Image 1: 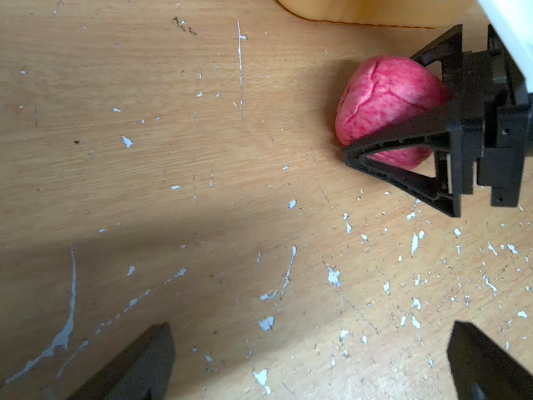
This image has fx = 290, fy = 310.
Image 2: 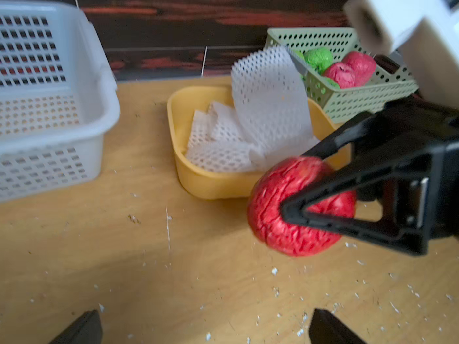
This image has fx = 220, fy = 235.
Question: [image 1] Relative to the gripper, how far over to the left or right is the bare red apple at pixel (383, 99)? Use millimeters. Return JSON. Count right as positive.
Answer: {"right_mm": 48}

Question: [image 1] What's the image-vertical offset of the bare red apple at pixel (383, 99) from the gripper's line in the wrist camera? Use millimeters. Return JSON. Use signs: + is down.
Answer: {"down_mm": -45}

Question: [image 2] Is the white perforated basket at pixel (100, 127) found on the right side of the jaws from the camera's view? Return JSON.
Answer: {"value": false}

